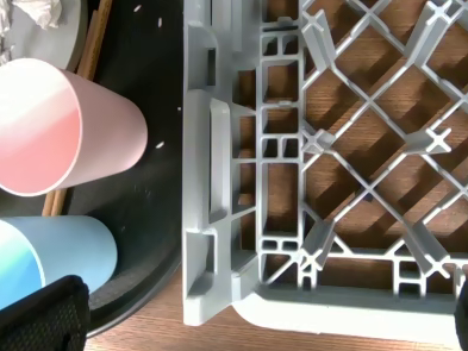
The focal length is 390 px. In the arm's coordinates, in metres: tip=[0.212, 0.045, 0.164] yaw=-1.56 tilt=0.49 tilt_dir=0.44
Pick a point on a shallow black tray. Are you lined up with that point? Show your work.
Shallow black tray: at (132, 199)
Going straight down, the gripper lands at: (323, 216)
Error right in the picture ≈ -0.148 m
Error up in the picture ≈ 0.005 m
Picture right, in the arm's axes = (cos(yaw), sin(yaw)) = (cos(-1.56), sin(-1.56)) = (0.011, -1.000)
Picture up, in the arm's axes = (-sin(yaw), cos(yaw)) = (1.000, 0.011)
Move = error right · picture right + error up · picture up = -0.148 · (0.011, -1.000) + 0.005 · (1.000, 0.011) = (0.003, 0.148) m
Goal = tip + move = (0.212, 0.045) + (0.003, 0.148) = (0.215, 0.193) m
Length of the move = √(0.003² + 0.148²) = 0.148 m
Lined up (within 0.02 m)? 0.148 ≥ 0.02, so no
